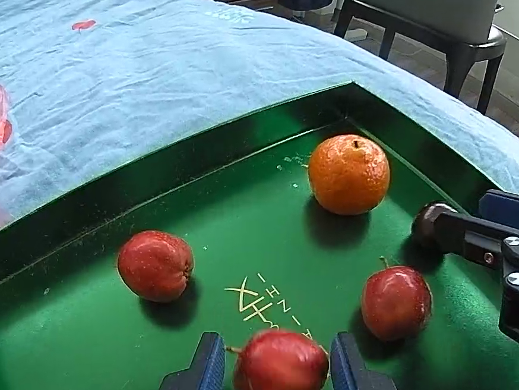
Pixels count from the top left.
In a camera frame with z pointing forward, is the z-offset from the small red apple at <280, 377> to the orange at <348, 175> positive or negative?
positive
To bring the green tray at <46, 324> to the middle of the view, should the image content be dragged left or right?
right
Were the photo reflected across its horizontal midline, where would the dark plum at <425, 228> end up, right or left?
right
Assuming they are the same real size, which would fill more of this camera's frame, the orange at <348, 175> or the small red apple at <280, 377>?
the small red apple
If a person has spotted the small red apple at <280, 377>, is looking leftward in the picture the right advice for finding the dark plum at <425, 228>?
no
